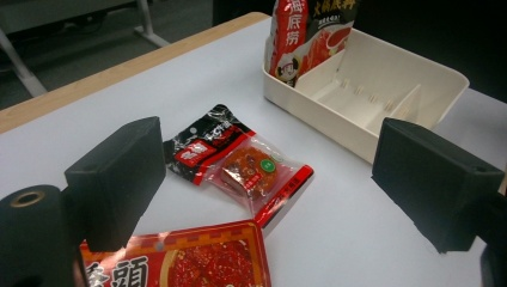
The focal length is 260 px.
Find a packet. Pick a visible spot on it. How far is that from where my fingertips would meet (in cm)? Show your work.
Where the fingertips would meet: at (264, 132), depth: about 10.8 cm
Packet: at (219, 153), depth: about 30.4 cm
Forward = object depth - fingertip depth = 30.4 - 10.8 = 19.6 cm
Right of the fingertips: about -4.5 cm
Down from the fingertips: about 1.6 cm
Straight-line distance = sqrt(forward^2 + right^2 + down^2) = sqrt(19.6^2 + (-4.5)^2 + 1.6^2) = 20.2 cm
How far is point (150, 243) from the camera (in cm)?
23.1
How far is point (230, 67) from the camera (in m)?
0.46
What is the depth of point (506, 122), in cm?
41.5
